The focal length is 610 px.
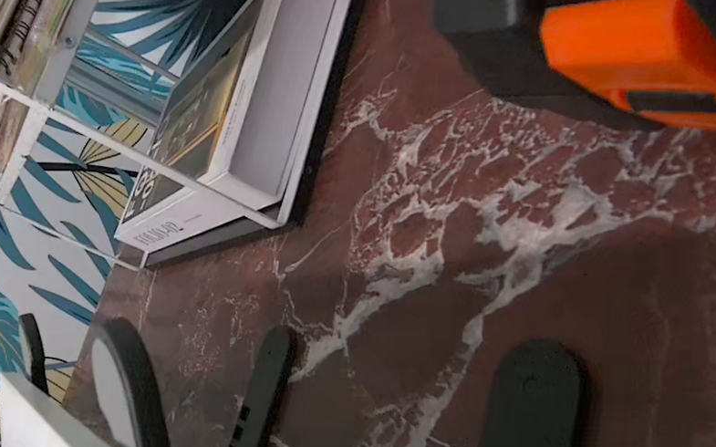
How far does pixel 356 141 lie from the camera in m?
0.377

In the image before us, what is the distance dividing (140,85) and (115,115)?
0.200 feet

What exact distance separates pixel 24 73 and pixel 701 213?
290 mm

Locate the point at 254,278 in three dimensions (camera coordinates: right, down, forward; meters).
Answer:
(-0.071, 0.034, 0.412)

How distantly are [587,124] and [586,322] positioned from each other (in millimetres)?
70

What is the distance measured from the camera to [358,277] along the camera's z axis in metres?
0.321

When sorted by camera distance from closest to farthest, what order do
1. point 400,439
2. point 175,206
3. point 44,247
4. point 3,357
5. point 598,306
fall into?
point 598,306 → point 400,439 → point 175,206 → point 3,357 → point 44,247

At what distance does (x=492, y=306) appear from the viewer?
0.248 metres

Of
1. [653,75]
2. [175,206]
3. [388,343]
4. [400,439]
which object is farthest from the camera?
[175,206]

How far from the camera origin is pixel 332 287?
0.336 metres

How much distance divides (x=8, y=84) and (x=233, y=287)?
0.675 feet

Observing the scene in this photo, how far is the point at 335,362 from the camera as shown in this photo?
1.012ft

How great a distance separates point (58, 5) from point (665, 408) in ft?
1.014

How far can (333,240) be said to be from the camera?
35.2 cm

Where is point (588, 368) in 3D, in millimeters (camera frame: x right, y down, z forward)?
(65, 40, 212)

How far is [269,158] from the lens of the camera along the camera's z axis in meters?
0.390

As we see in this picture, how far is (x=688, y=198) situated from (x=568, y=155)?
0.047 m

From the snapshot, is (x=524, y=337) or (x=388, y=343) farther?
(x=388, y=343)

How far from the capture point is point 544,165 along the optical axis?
25.8 centimetres

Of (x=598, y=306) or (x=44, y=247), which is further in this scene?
(x=44, y=247)

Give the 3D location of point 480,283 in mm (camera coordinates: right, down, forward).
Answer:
(42, 21, 258)

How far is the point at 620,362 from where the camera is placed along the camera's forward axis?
20.5 cm

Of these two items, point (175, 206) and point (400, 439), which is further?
point (175, 206)
